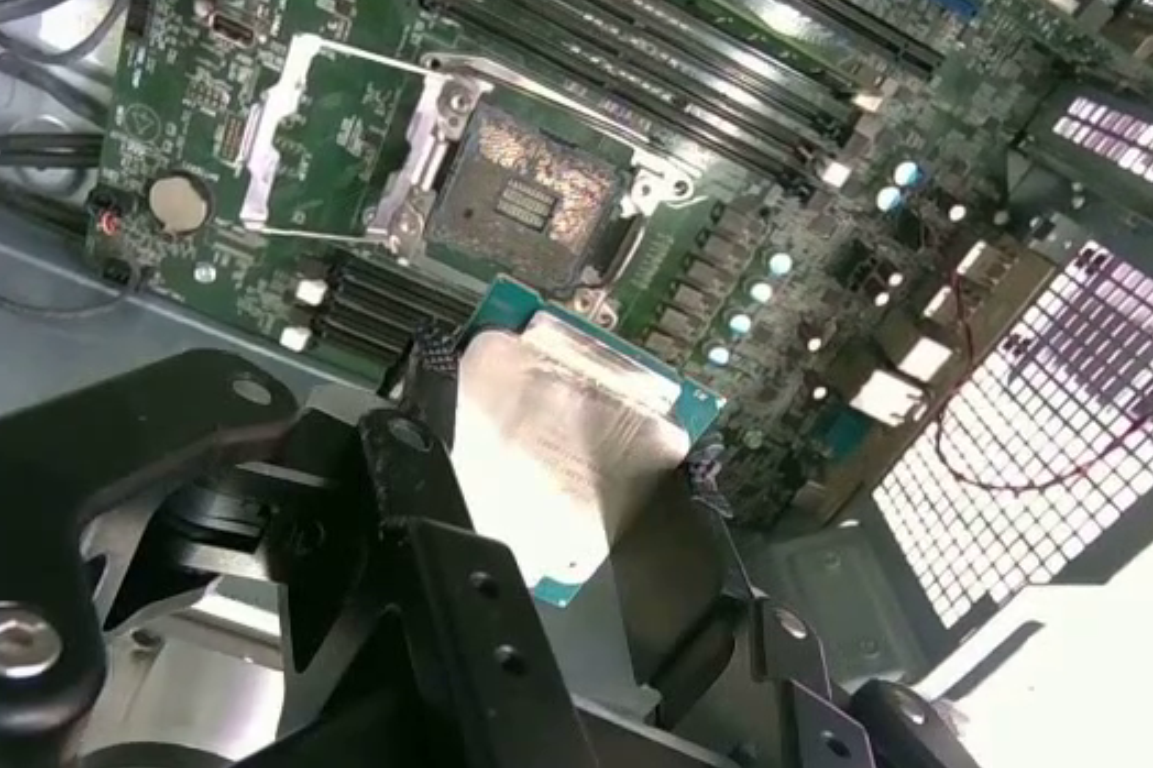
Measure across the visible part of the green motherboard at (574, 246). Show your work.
Real size ≈ 33.3 cm
Opposite edges: (91, 246), (1015, 246)
Size in the image = 1015 - 91 = 924 px
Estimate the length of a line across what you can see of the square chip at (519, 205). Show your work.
Real size ≈ 5.7 cm
Opposite edges: (449, 176), (597, 238)
Size in the image = sqrt((597 - 449)^2 + (238 - 176)^2) = 160 px
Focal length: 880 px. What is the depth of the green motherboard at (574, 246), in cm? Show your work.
Depth = focal length * real size / size in the image = 880 * 33.3 / 924 = 31.7 cm
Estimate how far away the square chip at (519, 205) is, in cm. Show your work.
Depth = focal length * real size / size in the image = 880 * 5.7 / 160 = 31.4 cm
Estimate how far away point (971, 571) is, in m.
0.28
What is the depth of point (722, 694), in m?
0.11
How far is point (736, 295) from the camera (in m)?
0.33
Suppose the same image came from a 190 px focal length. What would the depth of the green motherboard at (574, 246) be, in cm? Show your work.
Depth = focal length * real size / size in the image = 190 * 33.3 / 924 = 6.8 cm
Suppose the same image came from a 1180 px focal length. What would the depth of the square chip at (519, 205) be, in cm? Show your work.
Depth = focal length * real size / size in the image = 1180 * 5.7 / 160 = 42.0 cm
